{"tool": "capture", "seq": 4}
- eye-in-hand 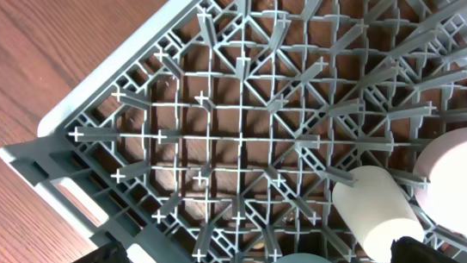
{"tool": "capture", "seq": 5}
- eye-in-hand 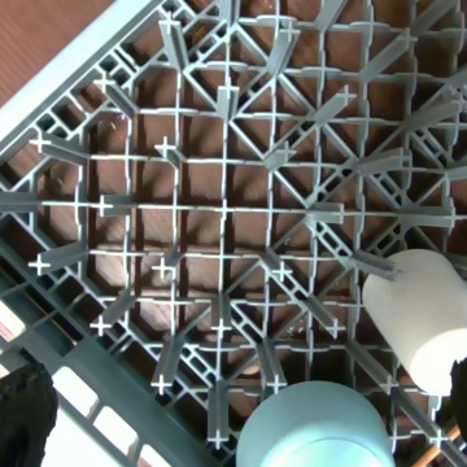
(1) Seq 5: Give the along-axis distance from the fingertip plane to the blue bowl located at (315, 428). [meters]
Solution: 0.123 m
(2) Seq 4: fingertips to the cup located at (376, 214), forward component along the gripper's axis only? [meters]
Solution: 0.144 m
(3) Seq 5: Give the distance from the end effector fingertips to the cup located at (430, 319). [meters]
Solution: 0.209 m
